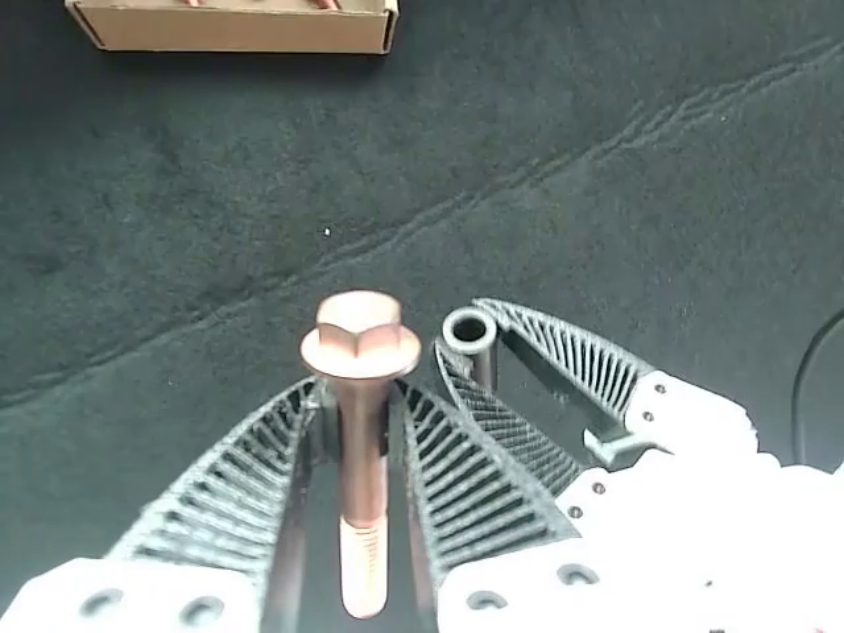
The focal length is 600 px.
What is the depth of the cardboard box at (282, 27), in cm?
28.7
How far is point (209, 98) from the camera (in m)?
0.312
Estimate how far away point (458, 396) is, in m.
0.192
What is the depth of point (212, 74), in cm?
31.3
